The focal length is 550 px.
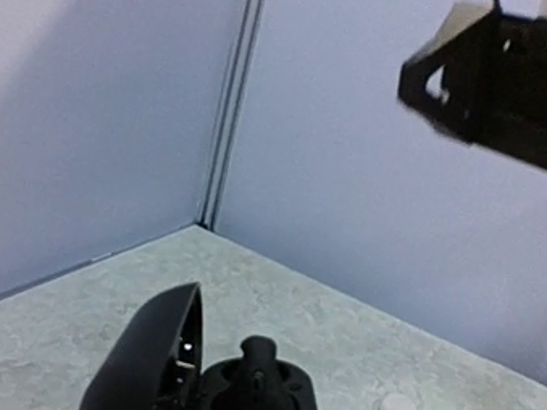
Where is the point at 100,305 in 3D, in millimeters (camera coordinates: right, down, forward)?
(-232, 134, 706)

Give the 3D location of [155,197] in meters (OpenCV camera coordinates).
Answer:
(-0.202, -0.013, 0.933)

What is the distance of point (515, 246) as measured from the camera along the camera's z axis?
820 mm

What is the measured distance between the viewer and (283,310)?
0.81m

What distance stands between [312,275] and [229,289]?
0.23m

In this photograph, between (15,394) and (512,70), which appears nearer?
(512,70)

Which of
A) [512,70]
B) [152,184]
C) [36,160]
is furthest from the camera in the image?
[152,184]

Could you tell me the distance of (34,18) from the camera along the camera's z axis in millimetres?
586

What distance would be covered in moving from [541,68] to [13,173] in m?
0.62

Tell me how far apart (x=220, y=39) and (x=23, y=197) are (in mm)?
453

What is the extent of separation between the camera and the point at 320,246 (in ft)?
3.27

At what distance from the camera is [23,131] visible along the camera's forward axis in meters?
0.63

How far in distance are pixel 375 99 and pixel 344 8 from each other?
0.537ft

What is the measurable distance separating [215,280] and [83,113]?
1.066 feet

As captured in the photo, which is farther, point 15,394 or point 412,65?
point 15,394

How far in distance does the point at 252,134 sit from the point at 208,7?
25.9 centimetres

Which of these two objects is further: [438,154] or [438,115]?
[438,154]

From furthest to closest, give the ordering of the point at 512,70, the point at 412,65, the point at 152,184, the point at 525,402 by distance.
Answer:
the point at 152,184 > the point at 525,402 > the point at 512,70 > the point at 412,65

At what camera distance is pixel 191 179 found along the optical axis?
101.8cm

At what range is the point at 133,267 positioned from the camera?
0.83 metres

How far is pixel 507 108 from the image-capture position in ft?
0.78

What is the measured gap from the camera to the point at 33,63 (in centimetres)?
60.9

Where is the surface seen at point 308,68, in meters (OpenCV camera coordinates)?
(0.063, -0.238, 0.943)
